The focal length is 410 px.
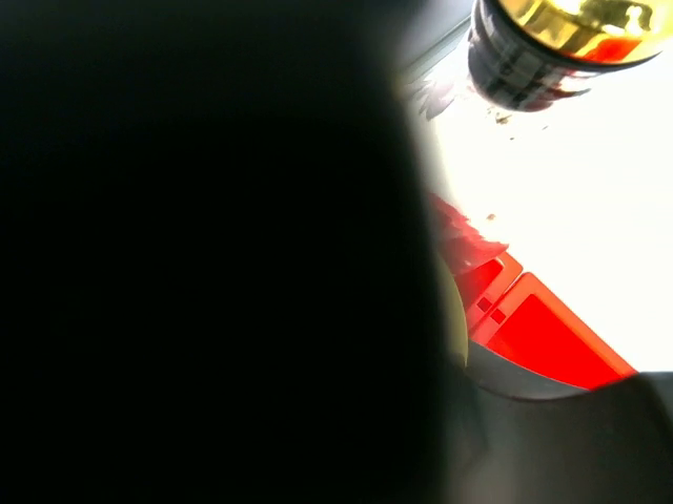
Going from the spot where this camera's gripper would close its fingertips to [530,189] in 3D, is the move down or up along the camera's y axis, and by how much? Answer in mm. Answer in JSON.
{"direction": "up", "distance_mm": 75}

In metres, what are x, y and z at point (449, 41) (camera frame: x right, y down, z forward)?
(0.111, -0.206, 0.385)

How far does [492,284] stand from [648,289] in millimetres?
180

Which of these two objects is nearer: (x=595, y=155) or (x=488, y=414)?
(x=488, y=414)

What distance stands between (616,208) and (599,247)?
4.0 centimetres

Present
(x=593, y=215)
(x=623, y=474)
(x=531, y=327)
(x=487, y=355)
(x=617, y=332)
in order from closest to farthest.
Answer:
(x=623, y=474) < (x=487, y=355) < (x=531, y=327) < (x=617, y=332) < (x=593, y=215)

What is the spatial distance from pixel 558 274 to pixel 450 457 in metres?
0.29

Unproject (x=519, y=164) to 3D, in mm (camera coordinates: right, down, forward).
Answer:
(159, -80, 347)

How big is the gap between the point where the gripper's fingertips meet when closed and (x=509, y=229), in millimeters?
237

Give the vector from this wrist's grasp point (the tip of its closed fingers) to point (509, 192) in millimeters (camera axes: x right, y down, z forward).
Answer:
(152, -72, 189)

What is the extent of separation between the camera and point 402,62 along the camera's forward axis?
369mm

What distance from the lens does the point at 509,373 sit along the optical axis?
0.260ft

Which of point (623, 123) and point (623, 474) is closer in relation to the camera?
point (623, 474)

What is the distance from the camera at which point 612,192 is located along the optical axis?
34.4cm

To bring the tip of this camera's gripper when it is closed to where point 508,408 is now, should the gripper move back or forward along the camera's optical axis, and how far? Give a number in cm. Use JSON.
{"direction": "back", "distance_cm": 9.6}

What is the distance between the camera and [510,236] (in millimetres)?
328

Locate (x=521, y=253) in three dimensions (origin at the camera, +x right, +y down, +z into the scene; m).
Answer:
(0.150, -0.004, 0.325)

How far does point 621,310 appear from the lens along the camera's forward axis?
12.51 inches

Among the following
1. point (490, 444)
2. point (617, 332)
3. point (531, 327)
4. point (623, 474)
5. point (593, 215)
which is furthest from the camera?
point (593, 215)

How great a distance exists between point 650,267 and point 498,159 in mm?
149

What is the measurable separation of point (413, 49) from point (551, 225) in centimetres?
19.9

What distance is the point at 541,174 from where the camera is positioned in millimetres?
345

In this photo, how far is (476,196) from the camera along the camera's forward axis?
33.7 centimetres

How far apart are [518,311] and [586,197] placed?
0.557 ft

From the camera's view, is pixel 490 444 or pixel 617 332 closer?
pixel 490 444

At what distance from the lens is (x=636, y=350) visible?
0.31 m

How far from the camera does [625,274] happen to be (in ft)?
1.07
